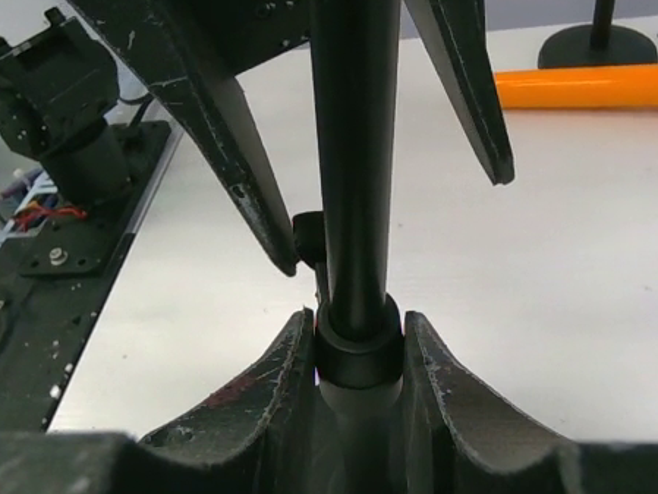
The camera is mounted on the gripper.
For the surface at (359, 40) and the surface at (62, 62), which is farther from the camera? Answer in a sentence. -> The surface at (62, 62) is further away.
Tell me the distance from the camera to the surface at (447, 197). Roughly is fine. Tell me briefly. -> 446 mm or so.
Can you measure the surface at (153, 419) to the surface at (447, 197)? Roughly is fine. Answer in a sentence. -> It comes to 262 mm.
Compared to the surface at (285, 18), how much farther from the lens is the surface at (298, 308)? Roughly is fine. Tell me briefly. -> Approximately 222 mm.
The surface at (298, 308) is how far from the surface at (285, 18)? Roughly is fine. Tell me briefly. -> Roughly 249 mm in a straight line.
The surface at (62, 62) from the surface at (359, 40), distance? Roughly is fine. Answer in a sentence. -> I get 407 mm.
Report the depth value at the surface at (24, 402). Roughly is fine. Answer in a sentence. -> The surface at (24, 402) sits about 387 mm away.
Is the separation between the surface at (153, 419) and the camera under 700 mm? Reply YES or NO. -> YES.
